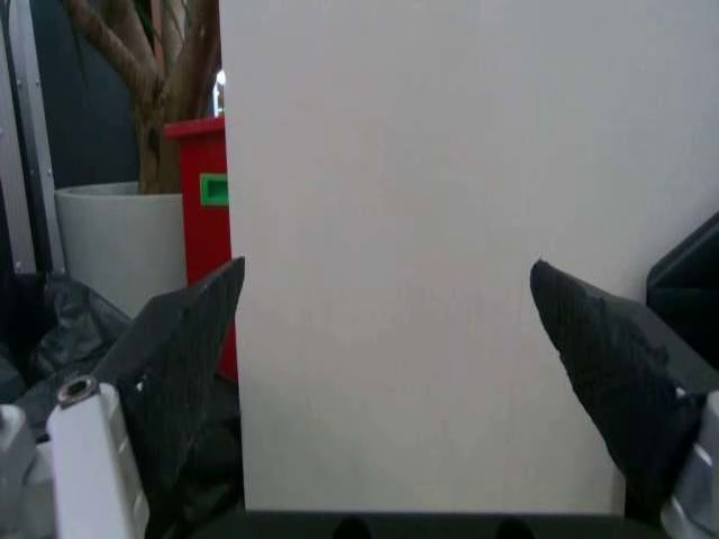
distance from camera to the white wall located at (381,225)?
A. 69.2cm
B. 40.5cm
B. 40.5cm

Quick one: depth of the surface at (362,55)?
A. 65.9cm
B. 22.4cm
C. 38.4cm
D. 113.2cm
C. 38.4cm

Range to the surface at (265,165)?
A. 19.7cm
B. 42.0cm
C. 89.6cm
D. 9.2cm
B. 42.0cm

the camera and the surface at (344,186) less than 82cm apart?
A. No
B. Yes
B. Yes

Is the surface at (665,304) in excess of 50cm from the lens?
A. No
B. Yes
A. No

